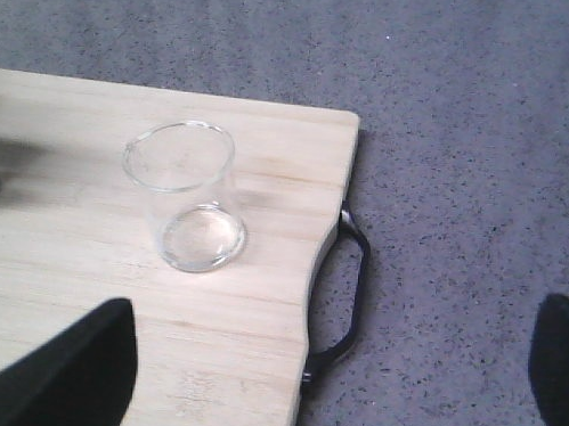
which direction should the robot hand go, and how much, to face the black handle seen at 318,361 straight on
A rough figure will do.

Left 1 centimeter / down 9 centimeters.

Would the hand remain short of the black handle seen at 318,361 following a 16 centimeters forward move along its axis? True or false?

False.

